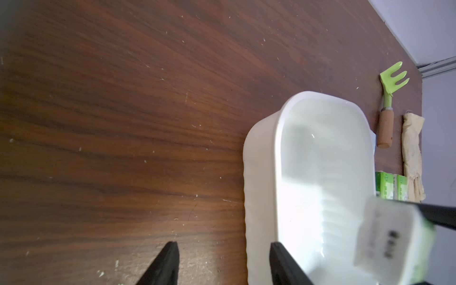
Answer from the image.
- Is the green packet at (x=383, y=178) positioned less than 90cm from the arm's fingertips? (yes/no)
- yes
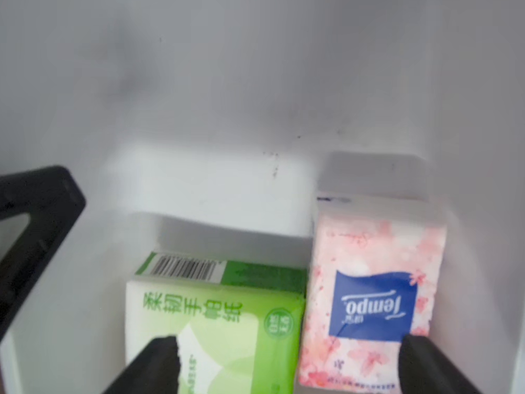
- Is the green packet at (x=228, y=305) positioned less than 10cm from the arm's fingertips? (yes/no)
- yes
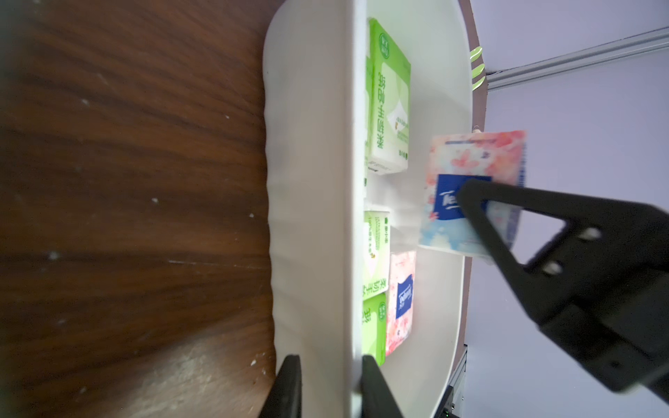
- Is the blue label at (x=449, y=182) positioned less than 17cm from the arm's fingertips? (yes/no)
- yes
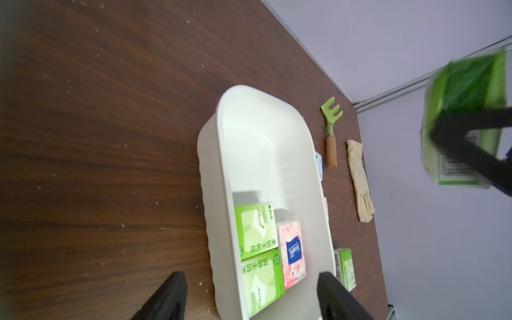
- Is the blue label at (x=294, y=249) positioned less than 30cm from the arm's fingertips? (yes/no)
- yes
